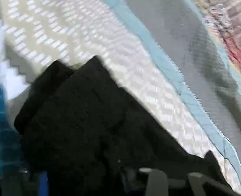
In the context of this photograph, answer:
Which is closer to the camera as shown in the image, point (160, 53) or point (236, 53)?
point (160, 53)

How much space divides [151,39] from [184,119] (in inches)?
8.15

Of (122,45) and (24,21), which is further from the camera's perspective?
(122,45)

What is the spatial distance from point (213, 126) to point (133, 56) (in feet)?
1.164

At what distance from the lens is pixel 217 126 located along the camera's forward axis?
2.181 ft

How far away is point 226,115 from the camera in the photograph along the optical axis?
75.8 centimetres

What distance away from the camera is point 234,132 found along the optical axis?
781 millimetres

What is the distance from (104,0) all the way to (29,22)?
0.247 meters

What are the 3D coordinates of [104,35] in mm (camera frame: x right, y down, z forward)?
(-25, -107, 388)

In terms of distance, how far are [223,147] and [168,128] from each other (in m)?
0.326

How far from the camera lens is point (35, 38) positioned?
25.0 centimetres

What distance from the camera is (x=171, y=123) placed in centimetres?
43.6

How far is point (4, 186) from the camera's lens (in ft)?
0.240

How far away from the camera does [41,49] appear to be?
0.250 m

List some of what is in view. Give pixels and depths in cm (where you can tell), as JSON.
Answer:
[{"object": "bedspread", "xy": [94, 27], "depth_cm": 37.4}, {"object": "black pants", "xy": [79, 123]}]

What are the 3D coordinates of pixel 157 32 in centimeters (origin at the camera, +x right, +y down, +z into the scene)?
(10.1, -17.4, 59.8)

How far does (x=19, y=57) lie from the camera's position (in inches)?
8.69

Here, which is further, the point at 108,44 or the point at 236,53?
the point at 236,53
